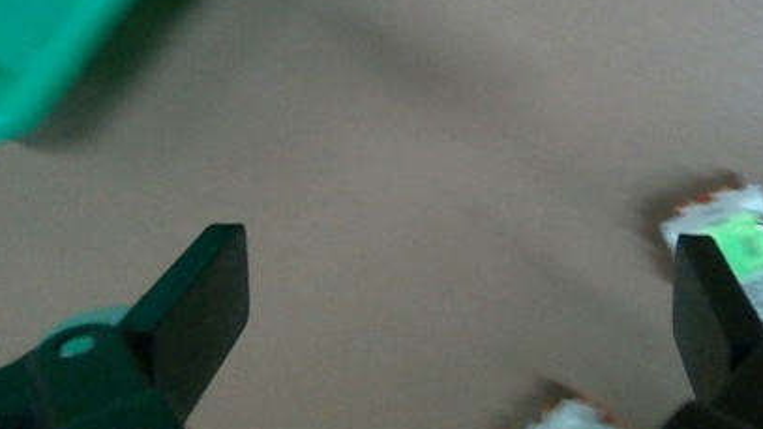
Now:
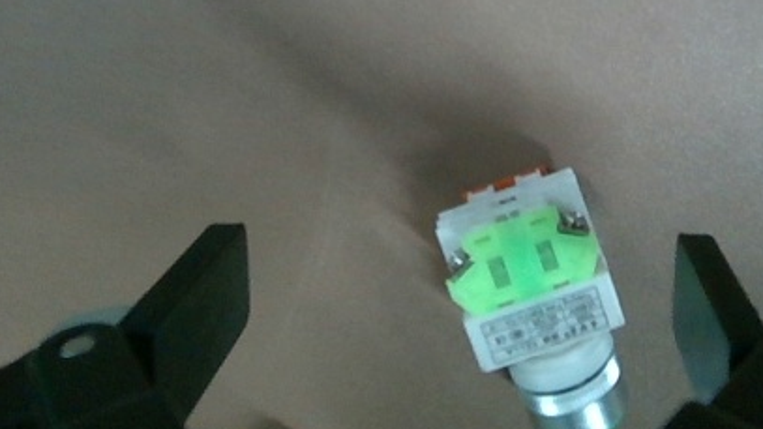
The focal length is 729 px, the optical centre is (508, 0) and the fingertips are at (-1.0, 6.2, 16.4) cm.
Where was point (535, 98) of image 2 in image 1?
[721, 138]
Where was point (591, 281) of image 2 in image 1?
out of view
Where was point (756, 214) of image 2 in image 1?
out of view
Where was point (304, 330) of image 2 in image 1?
[568, 316]
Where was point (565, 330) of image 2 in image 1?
out of view
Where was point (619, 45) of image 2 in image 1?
out of view
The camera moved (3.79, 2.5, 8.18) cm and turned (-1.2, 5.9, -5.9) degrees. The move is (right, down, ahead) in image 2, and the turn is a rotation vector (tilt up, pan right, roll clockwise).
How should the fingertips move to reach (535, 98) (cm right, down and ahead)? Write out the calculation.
Same point in image 1: (721, 138)
Lens distortion: small
Without the rotation = (721, 138) rotated by (1.2, -5.9, 5.9) degrees = (627, 136)
Parallax in x = 627 - 535 = 92 px
Pixels from centre = 627 - 508 = 119 px
Depth = (focal length * move right - pixels from centre * move ahead) / parallax = (729 * 3.79 - 119 * 8.18) / 92 = (2762.91 - 973.42) / 92 = 1789.49 / 92 = 19.5 cm
Right of the camera = (x - centre x) * depth / focal length = (535 - 508) * 19.5 / 729 = 0.7 cm
Down from the camera = (y - centre y) * depth / focal length = (98 - 0) * 19.5 / 729 = 2.6 cm
Offset = (right, down, depth) - fingertips = (0.7, 2.6, 19.5) - (-1.0, 6.2, 16.4) = (1.7, -3.6, 3.1) cm
Would the fingertips close on that exact spot? no
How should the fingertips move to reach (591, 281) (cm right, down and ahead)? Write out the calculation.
Same point in image 1: out of view, so can't triangulate
Estimated depth: about 16.8 cm
Right of the camera = (x - centre x) * depth / focal length = (591 - 508) * 16.8 / 729 = 1.9 cm
Down from the camera = (y - centre y) * depth / focal length = (281 - 0) * 16.8 / 729 = 6.5 cm
Offset = (right, down, depth) - fingertips = (1.9, 6.5, 16.8) - (-1.0, 6.2, 16.4) = (2.9, 0.3, 0.4) cm
Would the fingertips close on that exact spot? maybe
